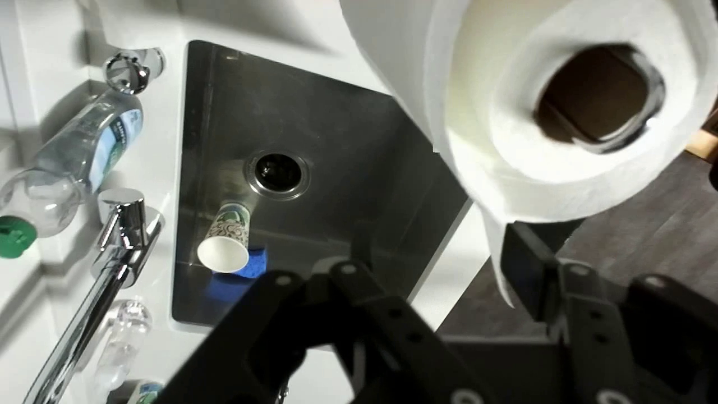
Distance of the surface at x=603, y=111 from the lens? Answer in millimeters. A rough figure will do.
Roughly 152 mm.
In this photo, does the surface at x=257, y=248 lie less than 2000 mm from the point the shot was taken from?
yes
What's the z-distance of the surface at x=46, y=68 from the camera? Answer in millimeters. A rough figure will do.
366 mm.
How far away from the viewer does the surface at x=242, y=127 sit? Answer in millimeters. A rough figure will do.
Maybe 630 mm.
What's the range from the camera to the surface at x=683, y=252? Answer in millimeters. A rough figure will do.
Looks like 1868 mm.
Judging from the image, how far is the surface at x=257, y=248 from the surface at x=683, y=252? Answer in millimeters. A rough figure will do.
Roughly 1975 mm in a straight line.
